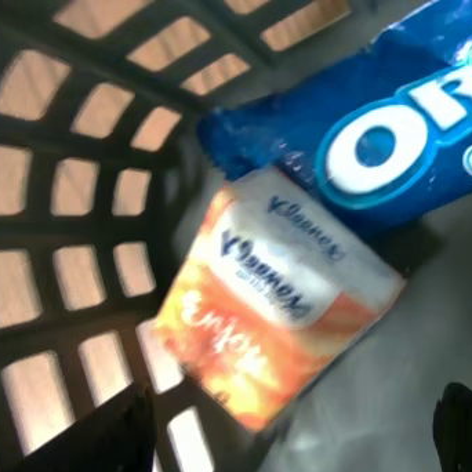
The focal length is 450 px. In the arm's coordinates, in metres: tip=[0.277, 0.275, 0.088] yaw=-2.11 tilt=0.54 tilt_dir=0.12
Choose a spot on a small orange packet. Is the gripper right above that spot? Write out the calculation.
Small orange packet: at (282, 289)
Going straight down, the gripper lands at: (324, 369)
Gap right in the image ~ -0.009 m
Gap up in the image ~ 0.023 m
Image right, in the arm's axes = (cos(yaw), sin(yaw)) = (cos(-2.11), sin(-2.11)) = (-0.513, -0.858)
Image up, in the arm's axes = (-sin(yaw), cos(yaw)) = (0.858, -0.513)
Move = gap right * image right + gap up * image up = -0.009 * (-0.513, -0.858) + 0.023 * (0.858, -0.513) = (0.024, -0.004) m
Goal = tip + move = (0.277, 0.275) + (0.024, -0.004) = (0.301, 0.271) m
Length of the move = sqrt(0.024**2 + (-0.004)**2) = 0.024 m
Lined up (within 0.02 m)? 0.024 >= 0.02, so no
